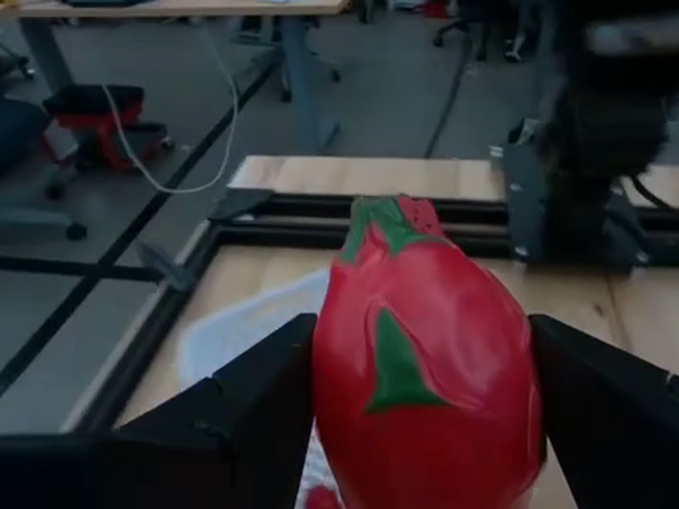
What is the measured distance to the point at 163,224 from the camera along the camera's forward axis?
2.051 m

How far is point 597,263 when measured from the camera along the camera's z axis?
0.430 m

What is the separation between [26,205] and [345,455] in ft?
8.093

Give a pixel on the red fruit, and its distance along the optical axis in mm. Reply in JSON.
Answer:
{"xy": [424, 376], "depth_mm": 81}

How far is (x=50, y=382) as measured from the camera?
4.876ft

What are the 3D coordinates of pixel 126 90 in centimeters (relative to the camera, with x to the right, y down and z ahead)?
(-97.8, -75.9, 235.0)

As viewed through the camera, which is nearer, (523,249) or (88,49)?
(523,249)

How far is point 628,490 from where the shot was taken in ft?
0.223

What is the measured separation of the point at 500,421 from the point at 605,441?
16mm

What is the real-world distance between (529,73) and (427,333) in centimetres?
329.6

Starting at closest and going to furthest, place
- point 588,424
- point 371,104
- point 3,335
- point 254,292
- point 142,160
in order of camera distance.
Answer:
point 588,424, point 254,292, point 3,335, point 142,160, point 371,104

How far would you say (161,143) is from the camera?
255.9 centimetres

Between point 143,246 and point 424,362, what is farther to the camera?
point 143,246

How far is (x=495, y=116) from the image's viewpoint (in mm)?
2572

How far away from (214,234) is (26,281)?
5.420 feet

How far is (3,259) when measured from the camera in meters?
1.969

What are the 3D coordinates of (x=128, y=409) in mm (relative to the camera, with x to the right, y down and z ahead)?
(-164, 121, 395)

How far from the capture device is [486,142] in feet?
7.776
